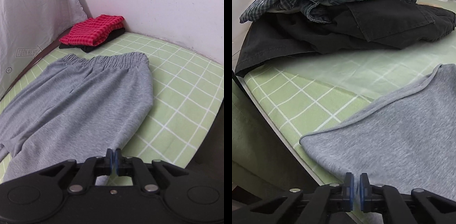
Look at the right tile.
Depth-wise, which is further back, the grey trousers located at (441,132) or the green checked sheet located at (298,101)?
green checked sheet

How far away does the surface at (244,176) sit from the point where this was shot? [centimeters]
48.2

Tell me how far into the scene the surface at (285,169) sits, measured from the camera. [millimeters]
564

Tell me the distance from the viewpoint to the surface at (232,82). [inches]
15.5

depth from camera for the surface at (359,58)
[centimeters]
31.6

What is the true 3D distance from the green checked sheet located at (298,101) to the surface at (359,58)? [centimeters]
13.1

